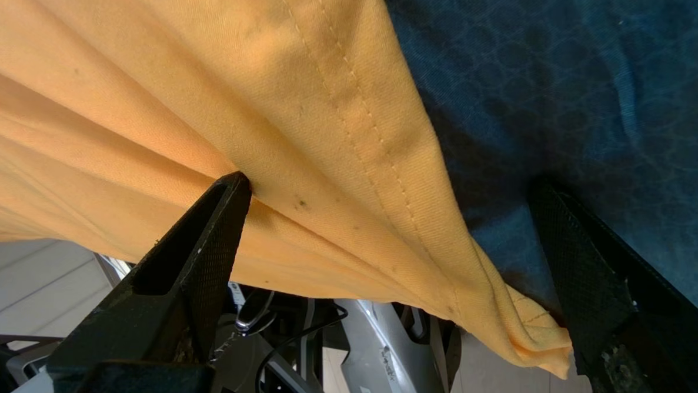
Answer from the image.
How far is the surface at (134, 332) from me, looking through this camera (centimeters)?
Approximately 6.9 cm.
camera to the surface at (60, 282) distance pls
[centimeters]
Around 129.1 cm.
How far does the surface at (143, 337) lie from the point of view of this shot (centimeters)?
About 6.8 cm.
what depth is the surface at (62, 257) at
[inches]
Roughly 50.6 in from the viewpoint.
